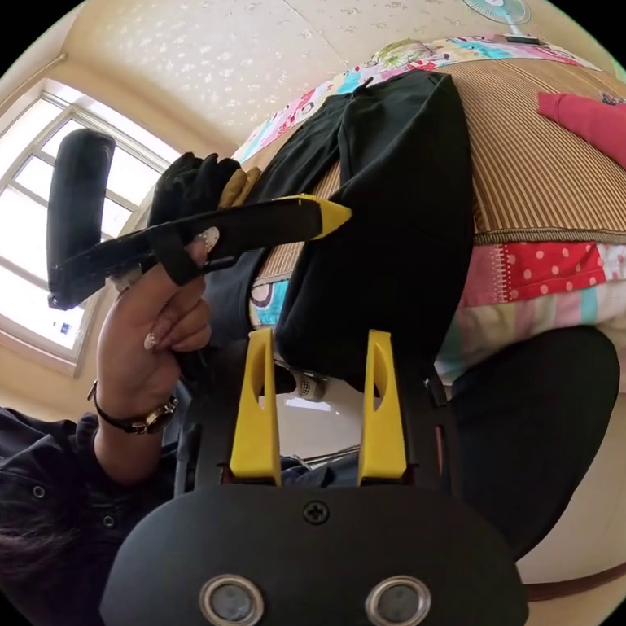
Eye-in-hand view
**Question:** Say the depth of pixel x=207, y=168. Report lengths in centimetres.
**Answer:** 57.5 cm

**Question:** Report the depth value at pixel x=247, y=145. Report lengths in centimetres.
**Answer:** 123.3 cm

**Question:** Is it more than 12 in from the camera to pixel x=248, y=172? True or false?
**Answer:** true

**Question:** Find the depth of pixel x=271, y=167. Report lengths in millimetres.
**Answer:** 597 mm

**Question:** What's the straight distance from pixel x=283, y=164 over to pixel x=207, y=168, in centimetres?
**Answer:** 24.9 cm

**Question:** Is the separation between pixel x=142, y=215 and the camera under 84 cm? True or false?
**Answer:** false

